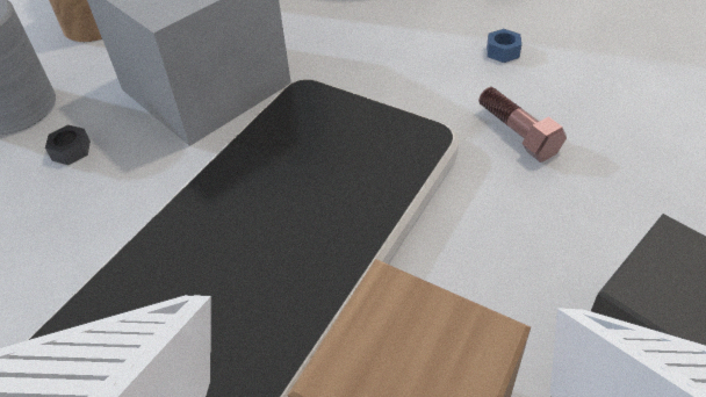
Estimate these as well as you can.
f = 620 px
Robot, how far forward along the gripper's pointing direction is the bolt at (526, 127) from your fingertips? Roughly 100 millimeters.
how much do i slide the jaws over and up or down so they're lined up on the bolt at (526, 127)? Right 55 millimeters / up 29 millimeters.
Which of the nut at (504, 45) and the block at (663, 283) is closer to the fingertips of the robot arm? The block.
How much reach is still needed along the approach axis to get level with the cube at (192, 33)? Roughly 98 millimeters.
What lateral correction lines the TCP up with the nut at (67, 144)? Left 108 millimeters.
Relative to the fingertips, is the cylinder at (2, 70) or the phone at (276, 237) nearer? The phone.
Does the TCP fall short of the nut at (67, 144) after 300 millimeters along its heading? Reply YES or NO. NO.
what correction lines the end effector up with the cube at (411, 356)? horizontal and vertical Right 7 millimeters / down 7 millimeters.
